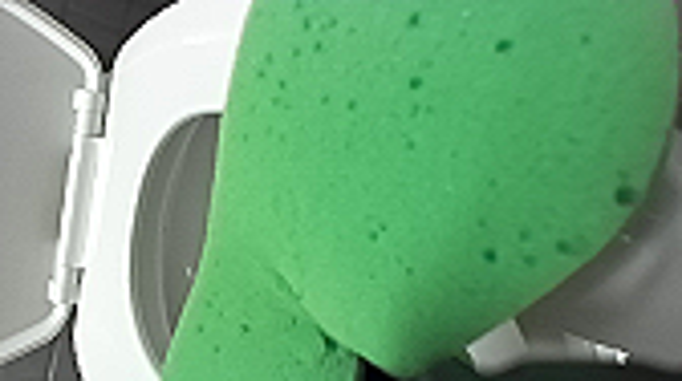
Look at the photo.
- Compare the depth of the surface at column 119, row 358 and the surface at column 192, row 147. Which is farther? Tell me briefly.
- The surface at column 192, row 147 lies farther out.
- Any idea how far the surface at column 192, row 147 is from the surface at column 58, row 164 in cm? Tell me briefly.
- roughly 11.8 cm
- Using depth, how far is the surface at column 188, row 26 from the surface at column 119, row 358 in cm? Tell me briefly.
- They're about 27.7 cm apart.
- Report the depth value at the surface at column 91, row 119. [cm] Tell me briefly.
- I'd say 32.2 cm.
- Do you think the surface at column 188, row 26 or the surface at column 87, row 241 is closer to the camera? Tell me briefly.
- The surface at column 188, row 26 is closest.
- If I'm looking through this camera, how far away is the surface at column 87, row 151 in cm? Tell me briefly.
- 32.2 cm from the camera.
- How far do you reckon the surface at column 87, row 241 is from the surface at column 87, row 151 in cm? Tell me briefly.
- ~8.3 cm
